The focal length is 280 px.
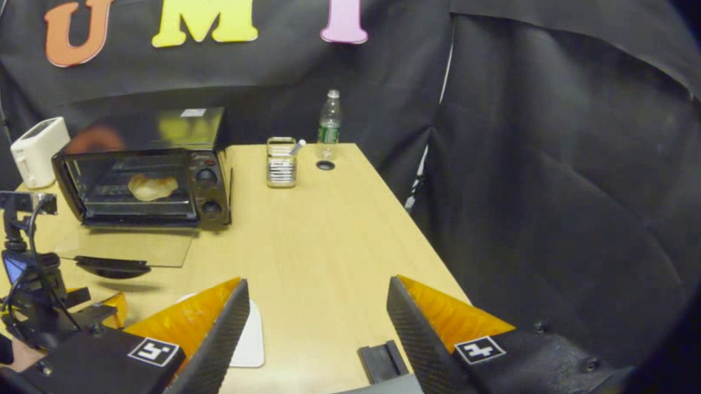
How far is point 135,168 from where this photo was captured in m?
0.488

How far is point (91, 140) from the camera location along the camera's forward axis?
33.3 centimetres

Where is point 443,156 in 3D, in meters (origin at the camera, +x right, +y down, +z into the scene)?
(0.395, -0.186, 1.110)

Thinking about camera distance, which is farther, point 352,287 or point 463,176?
point 463,176

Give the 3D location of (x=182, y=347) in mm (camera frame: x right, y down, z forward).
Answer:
(-56, 63, 71)

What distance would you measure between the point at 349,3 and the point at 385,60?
0.283 m

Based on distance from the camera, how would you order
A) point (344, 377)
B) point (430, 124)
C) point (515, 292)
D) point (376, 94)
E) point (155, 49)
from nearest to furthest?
point (344, 377) → point (155, 49) → point (515, 292) → point (376, 94) → point (430, 124)

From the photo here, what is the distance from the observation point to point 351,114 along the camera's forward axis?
39.07 inches

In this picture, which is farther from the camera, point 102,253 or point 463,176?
point 463,176

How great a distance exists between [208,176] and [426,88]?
0.935m

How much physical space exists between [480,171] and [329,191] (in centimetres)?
60.7

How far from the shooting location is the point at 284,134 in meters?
0.952

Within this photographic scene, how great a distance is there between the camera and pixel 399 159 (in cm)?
118.8

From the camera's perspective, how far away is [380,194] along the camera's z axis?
2.193 ft

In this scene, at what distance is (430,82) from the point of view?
3.292 feet

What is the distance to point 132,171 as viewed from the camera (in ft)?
1.603

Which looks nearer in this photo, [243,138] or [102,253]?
[102,253]

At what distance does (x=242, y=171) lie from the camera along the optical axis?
0.678 meters

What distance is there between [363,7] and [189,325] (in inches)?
41.50

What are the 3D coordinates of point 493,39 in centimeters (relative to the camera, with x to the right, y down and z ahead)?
(53.3, -60.6, 72.2)

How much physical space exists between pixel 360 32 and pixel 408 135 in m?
0.521

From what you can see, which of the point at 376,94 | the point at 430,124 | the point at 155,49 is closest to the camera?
the point at 155,49

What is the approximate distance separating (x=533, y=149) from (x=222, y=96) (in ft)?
3.366
